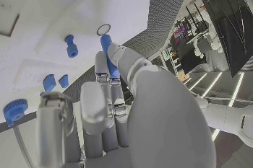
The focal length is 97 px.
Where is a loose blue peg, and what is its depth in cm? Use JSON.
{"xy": [71, 45], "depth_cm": 9.6}
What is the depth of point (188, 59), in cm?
280.0
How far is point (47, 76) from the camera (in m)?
0.126
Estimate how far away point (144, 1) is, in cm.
12.7
